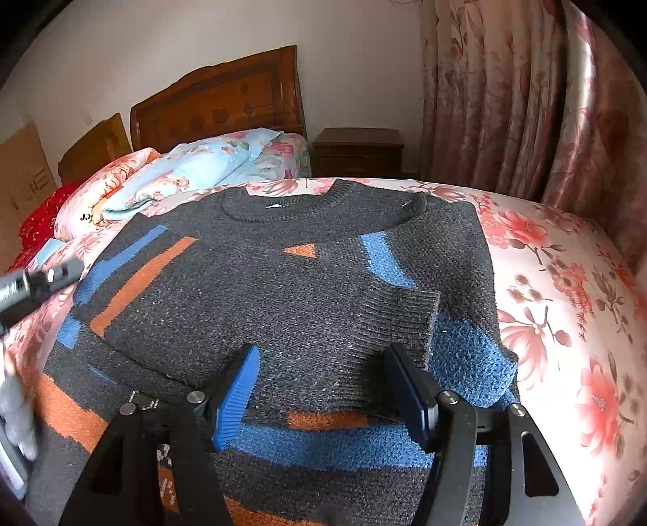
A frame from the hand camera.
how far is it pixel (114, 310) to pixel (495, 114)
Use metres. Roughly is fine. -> Estimated: 0.82 m.
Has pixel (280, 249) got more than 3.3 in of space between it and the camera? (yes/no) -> yes
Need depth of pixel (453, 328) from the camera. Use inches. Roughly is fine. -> Approximately 5 in.
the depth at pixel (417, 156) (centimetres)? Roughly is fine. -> Looks like 139 cm.
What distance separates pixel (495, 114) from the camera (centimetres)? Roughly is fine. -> I'd estimate 42 cm.
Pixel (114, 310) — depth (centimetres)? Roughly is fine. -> Its depth is about 16 cm.
